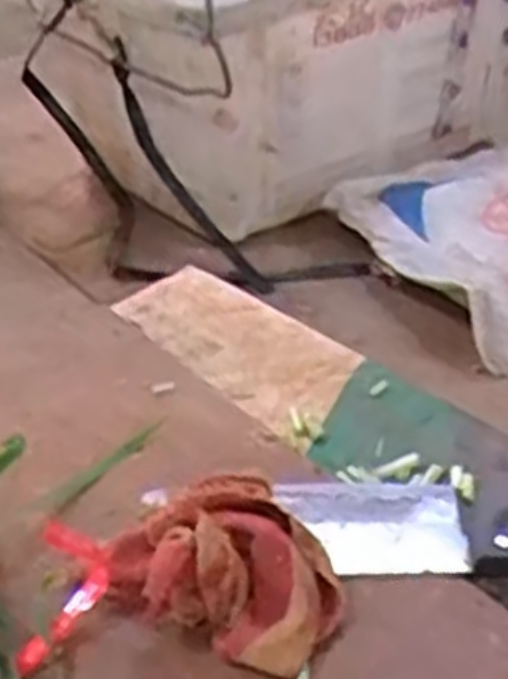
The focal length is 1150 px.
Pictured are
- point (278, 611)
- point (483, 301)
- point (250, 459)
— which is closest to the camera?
point (278, 611)

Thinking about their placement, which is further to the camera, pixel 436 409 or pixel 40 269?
pixel 40 269

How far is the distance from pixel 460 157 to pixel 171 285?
0.973m

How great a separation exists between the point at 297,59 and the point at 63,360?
0.849 meters

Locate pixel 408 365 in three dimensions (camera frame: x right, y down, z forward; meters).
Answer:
(0.183, 0.030, 1.353)

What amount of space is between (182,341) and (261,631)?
11.19 inches

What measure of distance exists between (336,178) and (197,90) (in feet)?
0.886

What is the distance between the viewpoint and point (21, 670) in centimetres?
53.1

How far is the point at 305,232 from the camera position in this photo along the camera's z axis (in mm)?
1577

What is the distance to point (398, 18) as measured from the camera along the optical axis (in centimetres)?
155.0

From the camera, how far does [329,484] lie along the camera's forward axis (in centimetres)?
62.2

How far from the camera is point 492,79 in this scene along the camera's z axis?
1740mm

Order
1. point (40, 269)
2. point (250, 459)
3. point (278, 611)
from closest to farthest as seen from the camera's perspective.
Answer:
point (278, 611), point (250, 459), point (40, 269)

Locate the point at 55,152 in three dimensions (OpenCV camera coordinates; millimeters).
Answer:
(-298, -280, 1764)

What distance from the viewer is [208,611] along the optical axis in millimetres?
535

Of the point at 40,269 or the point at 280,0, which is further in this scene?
the point at 40,269

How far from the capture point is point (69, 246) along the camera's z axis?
157.1 centimetres

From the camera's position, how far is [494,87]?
68.85 inches

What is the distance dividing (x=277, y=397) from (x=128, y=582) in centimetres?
19.4

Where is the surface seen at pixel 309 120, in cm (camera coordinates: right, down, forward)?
(7.4, -29.1, 155.1)

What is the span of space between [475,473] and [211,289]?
0.828 feet

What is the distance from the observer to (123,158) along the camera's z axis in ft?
5.344

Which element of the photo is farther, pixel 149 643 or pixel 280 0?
pixel 280 0
